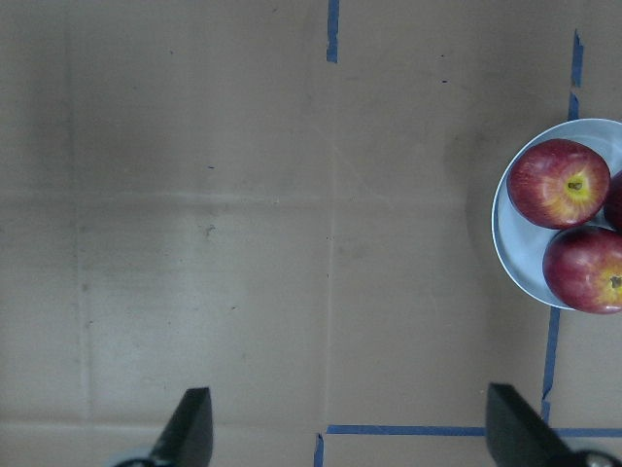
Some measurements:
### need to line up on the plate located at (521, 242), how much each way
Right: 190 millimeters and up: 21 millimeters.

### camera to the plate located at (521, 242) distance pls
443 millimeters.

